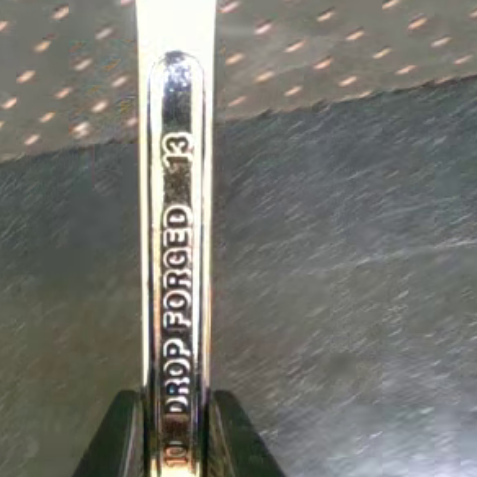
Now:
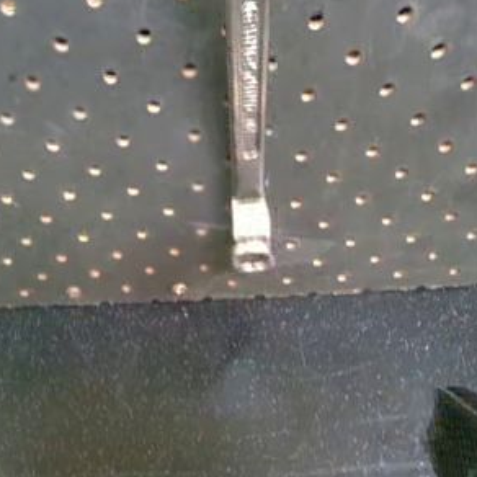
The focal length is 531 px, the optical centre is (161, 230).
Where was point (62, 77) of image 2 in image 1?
out of view
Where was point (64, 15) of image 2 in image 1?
out of view
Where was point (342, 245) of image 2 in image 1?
[344, 44]
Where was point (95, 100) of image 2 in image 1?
out of view
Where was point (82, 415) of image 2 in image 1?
[103, 246]
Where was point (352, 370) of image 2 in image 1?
[362, 172]
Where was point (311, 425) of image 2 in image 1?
[325, 226]
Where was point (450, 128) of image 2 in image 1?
out of view
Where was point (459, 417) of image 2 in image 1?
on the gripper
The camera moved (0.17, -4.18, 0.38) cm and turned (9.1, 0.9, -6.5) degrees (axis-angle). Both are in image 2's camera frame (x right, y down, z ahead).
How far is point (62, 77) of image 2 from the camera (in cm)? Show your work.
Match in image 1: out of view, so can't triangulate
Estimated depth ≈ 17.5 cm
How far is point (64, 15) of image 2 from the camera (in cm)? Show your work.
Match in image 1: out of view, so can't triangulate
Estimated depth ≈ 15.9 cm
